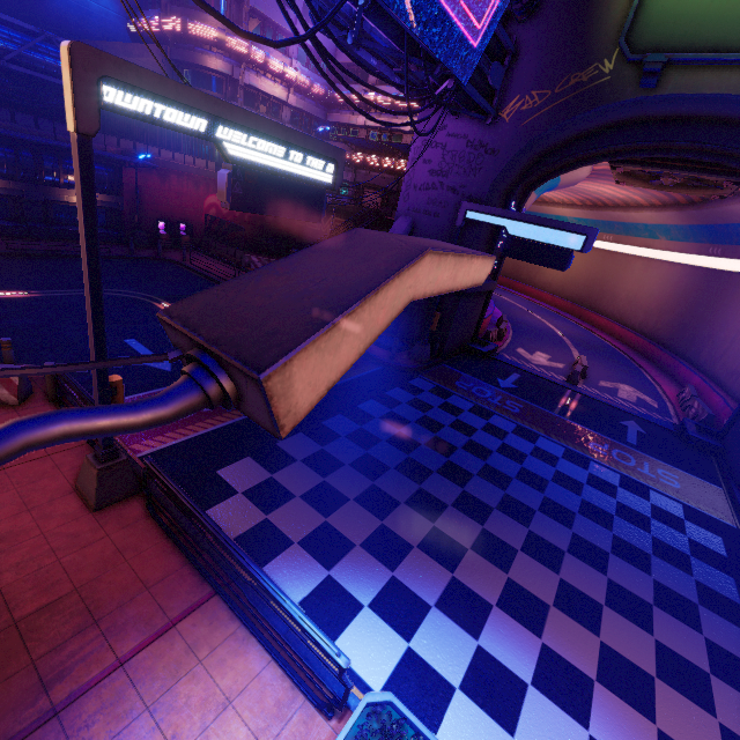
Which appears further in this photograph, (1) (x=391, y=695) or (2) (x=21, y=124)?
(2) (x=21, y=124)

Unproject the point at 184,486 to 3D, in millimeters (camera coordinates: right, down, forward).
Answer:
(-4103, 2569, 8180)

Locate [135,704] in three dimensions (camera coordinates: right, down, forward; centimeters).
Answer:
(-294, 420, 464)

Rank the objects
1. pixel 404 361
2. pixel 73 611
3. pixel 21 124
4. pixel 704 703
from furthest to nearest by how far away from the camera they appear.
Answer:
pixel 21 124, pixel 404 361, pixel 704 703, pixel 73 611

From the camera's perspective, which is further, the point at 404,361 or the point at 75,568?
the point at 404,361

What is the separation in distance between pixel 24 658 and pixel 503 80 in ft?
70.1

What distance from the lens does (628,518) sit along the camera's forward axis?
34.9ft

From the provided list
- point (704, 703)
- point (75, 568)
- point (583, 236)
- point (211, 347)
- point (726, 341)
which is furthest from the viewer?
point (726, 341)

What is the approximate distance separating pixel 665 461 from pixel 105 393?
18.3m

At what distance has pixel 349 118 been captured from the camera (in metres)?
34.6

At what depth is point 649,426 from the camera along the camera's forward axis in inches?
688

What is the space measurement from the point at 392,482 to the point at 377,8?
12.7 m

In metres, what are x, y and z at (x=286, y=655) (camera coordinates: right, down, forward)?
(-1.25, 4.23, 5.50)

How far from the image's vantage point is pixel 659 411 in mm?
19750

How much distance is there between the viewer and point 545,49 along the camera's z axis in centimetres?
1452

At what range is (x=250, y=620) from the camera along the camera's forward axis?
574 cm

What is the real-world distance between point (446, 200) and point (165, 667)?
1900cm

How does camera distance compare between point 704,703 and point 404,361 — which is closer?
point 704,703

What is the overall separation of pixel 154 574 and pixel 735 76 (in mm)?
20688

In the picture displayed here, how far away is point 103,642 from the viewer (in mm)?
5152

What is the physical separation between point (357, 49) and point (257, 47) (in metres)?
23.8

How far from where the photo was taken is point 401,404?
13977mm

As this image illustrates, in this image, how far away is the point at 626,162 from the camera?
18.2 m
